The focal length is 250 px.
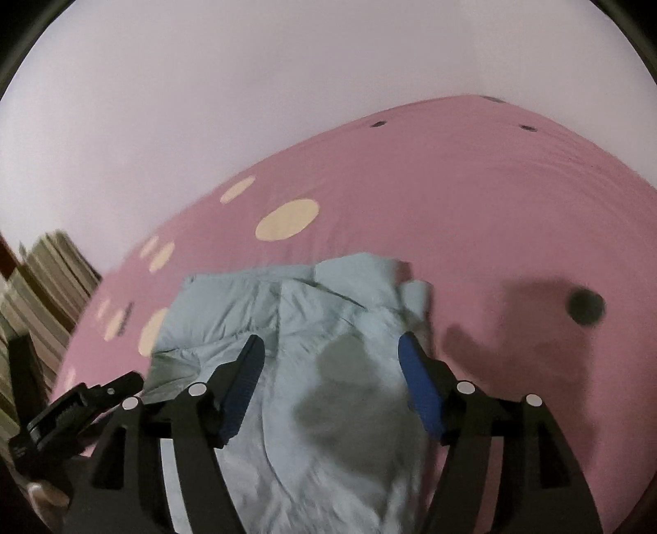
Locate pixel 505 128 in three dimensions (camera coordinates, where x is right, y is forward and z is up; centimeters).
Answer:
(31.3, 30.9, 26.7)

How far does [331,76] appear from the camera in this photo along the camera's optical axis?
0.508m

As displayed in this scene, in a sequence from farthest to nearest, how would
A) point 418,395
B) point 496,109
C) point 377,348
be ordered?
1. point 496,109
2. point 377,348
3. point 418,395

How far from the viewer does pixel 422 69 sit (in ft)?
1.582

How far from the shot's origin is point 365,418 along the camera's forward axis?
0.450ft

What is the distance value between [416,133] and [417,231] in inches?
11.37

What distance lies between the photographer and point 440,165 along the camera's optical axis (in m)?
0.297

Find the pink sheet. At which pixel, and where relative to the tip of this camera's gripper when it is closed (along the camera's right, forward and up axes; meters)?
(451,196), offset (0.134, 0.119, 0.127)

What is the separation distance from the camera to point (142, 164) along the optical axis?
0.611 metres

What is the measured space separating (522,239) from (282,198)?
14.33 inches

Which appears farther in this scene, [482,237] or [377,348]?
[482,237]

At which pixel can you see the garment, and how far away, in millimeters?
(311, 304), 207 millimeters

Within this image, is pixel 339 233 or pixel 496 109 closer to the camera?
pixel 339 233

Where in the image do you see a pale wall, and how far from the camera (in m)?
(245, 102), 0.541 m

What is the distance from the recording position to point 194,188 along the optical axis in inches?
27.91

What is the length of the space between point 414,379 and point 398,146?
15.88 inches

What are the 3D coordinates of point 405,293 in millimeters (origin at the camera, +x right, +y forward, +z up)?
(57, 187, -12)

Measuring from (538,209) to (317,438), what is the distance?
283 millimetres

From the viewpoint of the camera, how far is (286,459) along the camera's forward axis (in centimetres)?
13.2

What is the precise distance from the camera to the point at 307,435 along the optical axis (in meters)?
0.140
